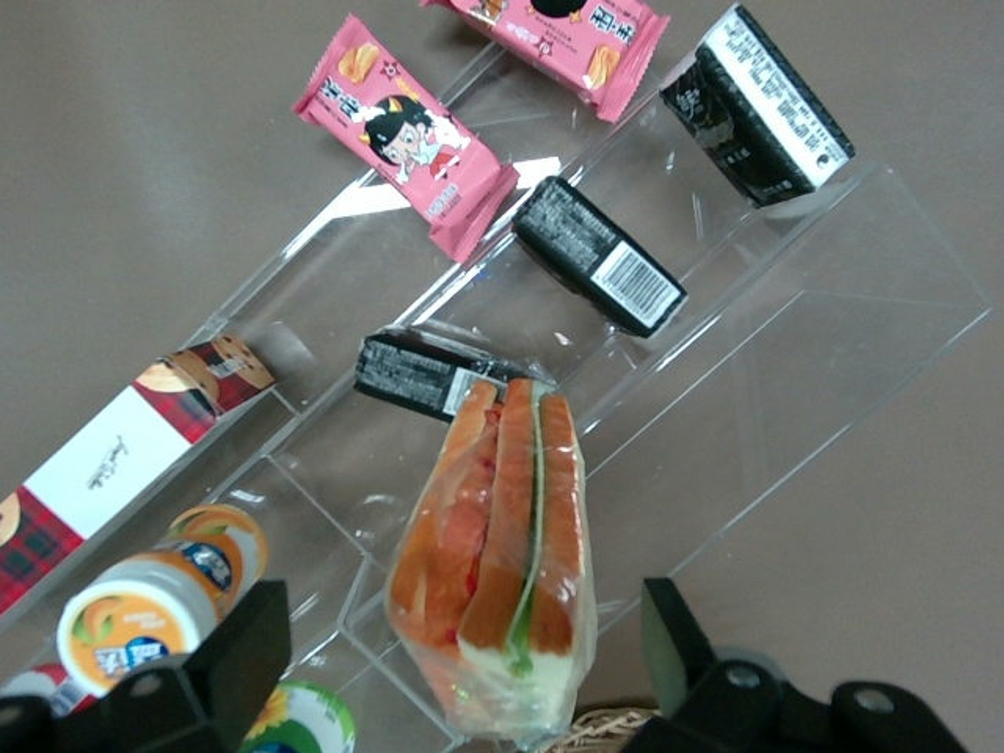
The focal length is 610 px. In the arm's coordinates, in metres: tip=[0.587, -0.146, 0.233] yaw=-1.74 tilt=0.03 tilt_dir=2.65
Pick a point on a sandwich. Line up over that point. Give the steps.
Sandwich: pixel (498, 549)
Spot straight below the gripper: (470, 585)
Gap right in the picture ≈ 0.007 m
Gap up in the picture ≈ 0.006 m
Picture right, in the arm's axes = (cos(yaw), sin(yaw)) = (cos(-1.74), sin(-1.74)) = (-0.168, -0.986)
Picture up, in the arm's axes = (-sin(yaw), cos(yaw)) = (0.986, -0.168)
Move = gap right × picture right + gap up × picture up = 0.007 × (-0.168, -0.986) + 0.006 × (0.986, -0.168) = (0.005, -0.008) m
New position = tip + move = (0.587, -0.146) + (0.005, -0.008) = (0.592, -0.154) m
Distance to move = √(0.005² + (-0.008)²) = 0.009 m
Already lined up (within 0.02 m)? 0.009 < 0.02, so yes
